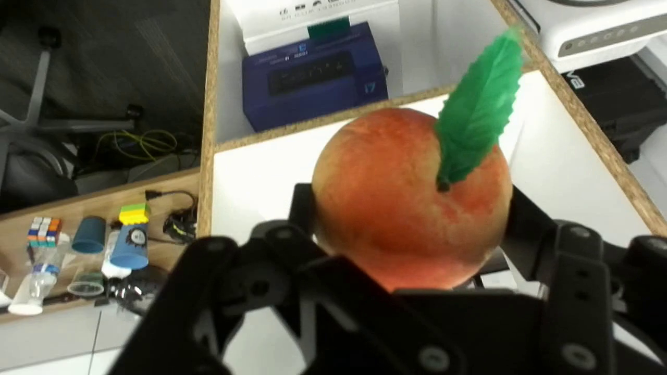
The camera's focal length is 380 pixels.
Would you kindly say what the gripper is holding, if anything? An artificial peach
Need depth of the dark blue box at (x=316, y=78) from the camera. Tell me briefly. Roughly 40.3 centimeters.
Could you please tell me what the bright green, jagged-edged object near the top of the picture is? An artificial leaf
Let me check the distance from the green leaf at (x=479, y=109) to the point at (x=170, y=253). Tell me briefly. About 116.4 centimeters.
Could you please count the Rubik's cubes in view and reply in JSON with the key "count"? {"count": 1}
